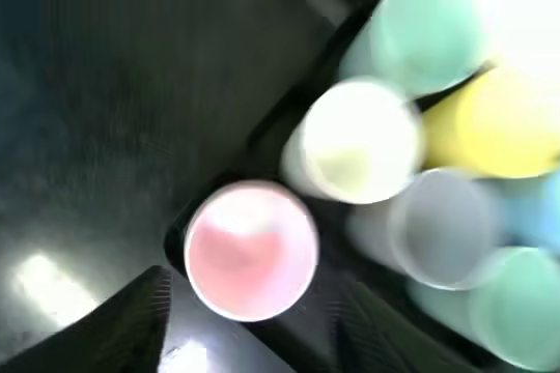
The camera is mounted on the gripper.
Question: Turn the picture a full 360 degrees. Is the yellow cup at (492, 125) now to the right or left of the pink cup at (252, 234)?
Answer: right

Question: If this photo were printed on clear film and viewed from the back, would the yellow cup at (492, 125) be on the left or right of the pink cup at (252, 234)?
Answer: left

